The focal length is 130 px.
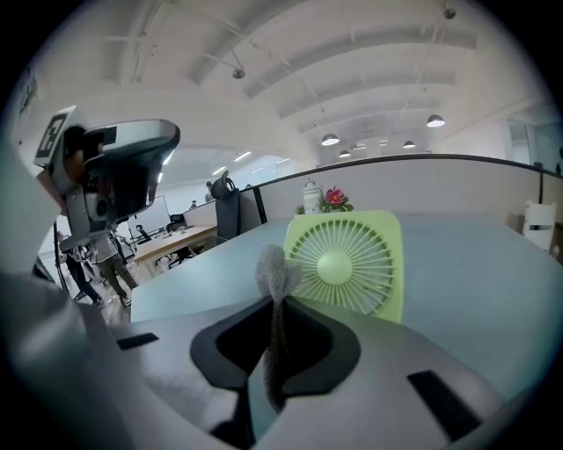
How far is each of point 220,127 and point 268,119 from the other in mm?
1688

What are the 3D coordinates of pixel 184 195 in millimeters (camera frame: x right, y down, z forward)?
(-4034, -1375, 4683)

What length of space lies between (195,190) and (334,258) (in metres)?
6.43

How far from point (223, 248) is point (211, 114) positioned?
3.00 metres

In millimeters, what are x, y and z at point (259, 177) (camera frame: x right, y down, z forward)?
(-954, -2116, 5276)

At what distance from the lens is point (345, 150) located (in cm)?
486.8

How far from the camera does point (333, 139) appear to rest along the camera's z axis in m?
3.10

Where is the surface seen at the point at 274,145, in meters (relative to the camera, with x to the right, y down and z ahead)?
(-0.231, -2.415, 3.469)

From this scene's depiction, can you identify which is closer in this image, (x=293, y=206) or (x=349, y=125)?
(x=293, y=206)

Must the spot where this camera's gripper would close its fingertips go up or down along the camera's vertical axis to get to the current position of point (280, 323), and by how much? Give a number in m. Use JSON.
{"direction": "down", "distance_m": 0.024}

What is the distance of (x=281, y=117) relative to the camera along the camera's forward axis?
352.3 cm

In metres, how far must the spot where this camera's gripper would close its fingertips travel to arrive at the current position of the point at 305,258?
0.06

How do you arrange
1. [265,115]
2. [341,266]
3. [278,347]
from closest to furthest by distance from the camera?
[278,347]
[341,266]
[265,115]

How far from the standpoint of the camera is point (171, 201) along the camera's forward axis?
14.052 ft

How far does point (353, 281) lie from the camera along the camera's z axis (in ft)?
0.38

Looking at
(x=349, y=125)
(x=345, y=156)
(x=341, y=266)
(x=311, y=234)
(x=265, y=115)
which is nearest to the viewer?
(x=341, y=266)

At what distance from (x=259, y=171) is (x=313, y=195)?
531.1 centimetres

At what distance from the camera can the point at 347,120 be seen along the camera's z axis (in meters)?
3.83

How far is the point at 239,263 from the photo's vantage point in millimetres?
371

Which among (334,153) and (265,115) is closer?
(265,115)

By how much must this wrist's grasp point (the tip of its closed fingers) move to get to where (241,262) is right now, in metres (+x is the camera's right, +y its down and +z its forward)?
(-0.111, 0.045, 0.265)

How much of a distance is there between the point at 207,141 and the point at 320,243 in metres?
2.92

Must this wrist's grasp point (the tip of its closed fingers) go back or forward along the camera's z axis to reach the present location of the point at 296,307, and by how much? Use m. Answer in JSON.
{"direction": "back", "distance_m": 0.022}

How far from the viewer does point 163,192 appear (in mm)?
4017

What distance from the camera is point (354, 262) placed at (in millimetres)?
120

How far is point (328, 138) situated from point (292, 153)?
1420 mm
